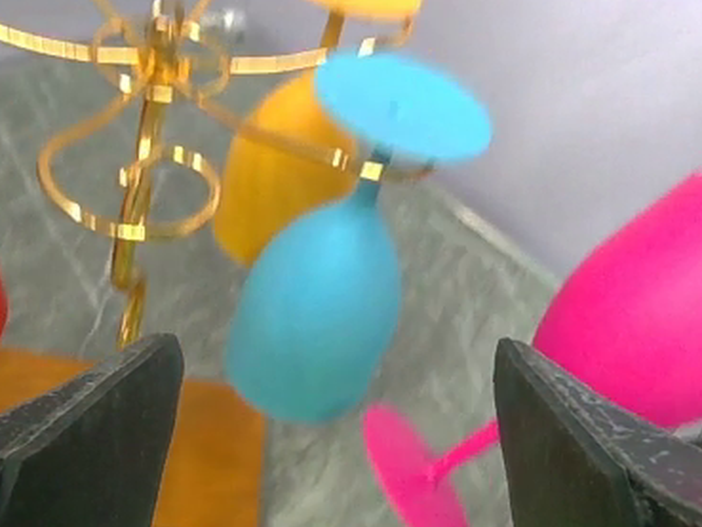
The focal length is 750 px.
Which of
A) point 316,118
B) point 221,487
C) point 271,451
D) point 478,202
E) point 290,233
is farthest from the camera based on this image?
point 478,202

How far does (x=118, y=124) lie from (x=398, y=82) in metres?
0.53

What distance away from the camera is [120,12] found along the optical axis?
87.3cm

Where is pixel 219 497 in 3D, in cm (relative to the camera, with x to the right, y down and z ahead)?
(-8.9, 15.9, 50.7)

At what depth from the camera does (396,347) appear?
0.68 m

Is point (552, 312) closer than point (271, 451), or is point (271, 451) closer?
point (552, 312)

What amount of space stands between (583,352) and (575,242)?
0.59 m

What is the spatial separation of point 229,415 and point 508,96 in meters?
0.48

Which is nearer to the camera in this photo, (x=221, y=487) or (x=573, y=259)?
(x=221, y=487)

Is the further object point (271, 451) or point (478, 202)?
point (478, 202)

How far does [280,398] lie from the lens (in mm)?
362

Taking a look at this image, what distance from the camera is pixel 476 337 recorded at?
2.352 ft

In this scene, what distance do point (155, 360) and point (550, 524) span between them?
7.2cm

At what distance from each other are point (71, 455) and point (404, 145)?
19.7 centimetres

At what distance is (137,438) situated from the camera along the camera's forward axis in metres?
0.12

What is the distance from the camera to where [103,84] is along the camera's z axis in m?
0.81

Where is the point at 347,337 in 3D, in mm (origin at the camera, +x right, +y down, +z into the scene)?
(-2, 34, 340)

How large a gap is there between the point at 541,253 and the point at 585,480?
2.628 ft

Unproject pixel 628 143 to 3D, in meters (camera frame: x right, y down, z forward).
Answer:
(0.284, -0.122, 0.754)

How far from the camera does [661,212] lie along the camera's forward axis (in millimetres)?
273

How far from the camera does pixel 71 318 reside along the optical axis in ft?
1.94

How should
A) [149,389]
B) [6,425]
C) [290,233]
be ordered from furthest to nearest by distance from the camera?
1. [290,233]
2. [149,389]
3. [6,425]

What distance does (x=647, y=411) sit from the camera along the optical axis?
268 mm
